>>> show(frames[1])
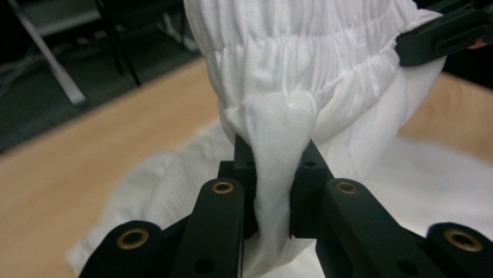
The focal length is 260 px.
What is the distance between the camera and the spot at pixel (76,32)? about 1747mm
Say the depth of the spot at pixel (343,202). about 67mm
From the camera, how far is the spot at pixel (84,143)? about 354mm
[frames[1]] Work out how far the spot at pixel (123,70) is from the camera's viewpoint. about 1567mm
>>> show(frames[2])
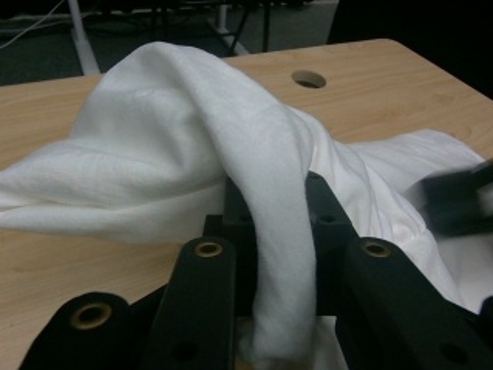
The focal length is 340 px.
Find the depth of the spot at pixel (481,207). about 204mm
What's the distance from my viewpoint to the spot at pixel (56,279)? about 233mm
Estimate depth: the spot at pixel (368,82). about 492mm
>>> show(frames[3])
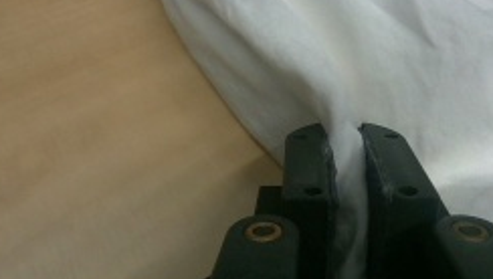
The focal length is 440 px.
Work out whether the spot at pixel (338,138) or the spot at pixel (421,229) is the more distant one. the spot at pixel (338,138)
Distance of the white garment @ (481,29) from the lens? about 137mm
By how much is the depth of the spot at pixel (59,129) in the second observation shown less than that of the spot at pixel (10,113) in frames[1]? 1026mm
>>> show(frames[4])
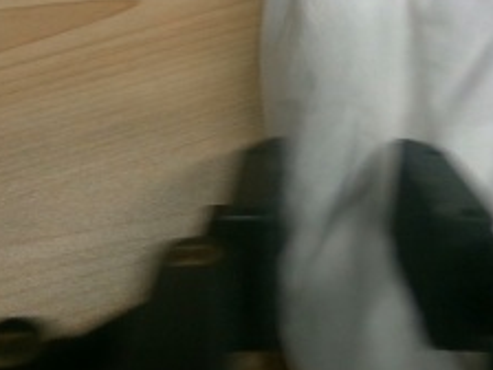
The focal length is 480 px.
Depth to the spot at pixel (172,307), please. about 65mm
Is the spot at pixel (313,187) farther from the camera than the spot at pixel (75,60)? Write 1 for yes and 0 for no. 0
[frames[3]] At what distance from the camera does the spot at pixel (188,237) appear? about 108mm
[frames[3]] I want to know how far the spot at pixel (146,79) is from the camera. about 131mm
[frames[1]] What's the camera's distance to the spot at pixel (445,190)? about 281mm
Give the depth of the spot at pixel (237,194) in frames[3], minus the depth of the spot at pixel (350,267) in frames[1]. 53mm
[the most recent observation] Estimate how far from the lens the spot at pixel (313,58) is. about 117mm
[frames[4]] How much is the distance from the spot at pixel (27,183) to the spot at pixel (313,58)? about 74mm
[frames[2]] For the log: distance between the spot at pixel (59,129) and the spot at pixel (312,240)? about 341mm
